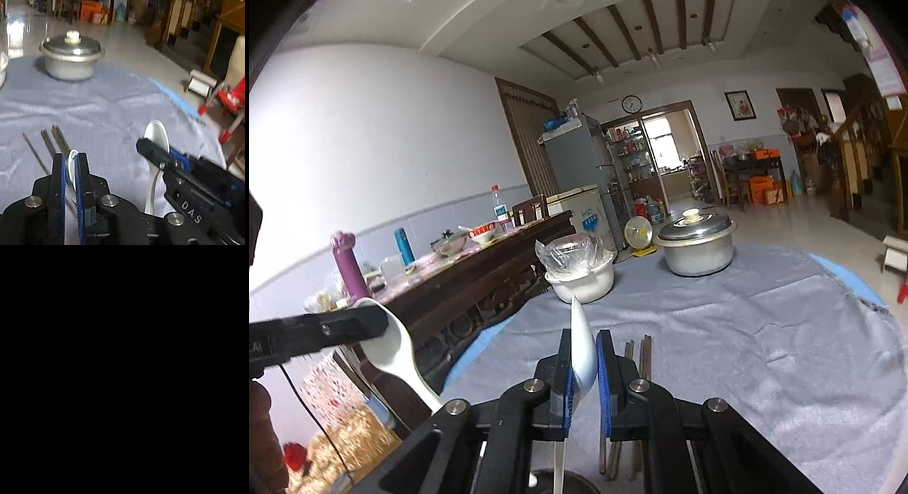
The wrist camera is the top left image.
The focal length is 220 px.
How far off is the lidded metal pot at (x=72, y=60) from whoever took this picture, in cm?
59.3 centimeters
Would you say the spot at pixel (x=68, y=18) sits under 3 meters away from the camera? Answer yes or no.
No
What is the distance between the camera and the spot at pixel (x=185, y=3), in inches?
119.4 inches
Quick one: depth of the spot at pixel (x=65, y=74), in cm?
63.9 centimeters
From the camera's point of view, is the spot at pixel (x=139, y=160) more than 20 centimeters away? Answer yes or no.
Yes
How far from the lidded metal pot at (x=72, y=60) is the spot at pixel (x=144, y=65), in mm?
2093 millimeters
